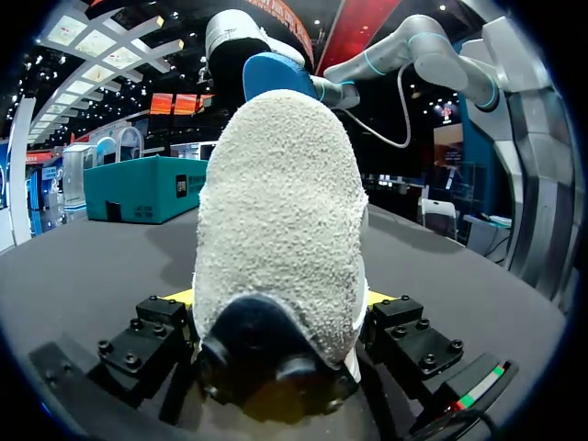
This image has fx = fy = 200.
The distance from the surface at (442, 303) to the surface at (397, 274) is 70 millimetres.
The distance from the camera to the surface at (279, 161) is 61 millimetres.
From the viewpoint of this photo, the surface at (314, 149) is 62 millimetres away.
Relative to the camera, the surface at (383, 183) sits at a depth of 2612 millimetres.
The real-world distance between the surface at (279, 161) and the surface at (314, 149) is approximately 13 millimetres.
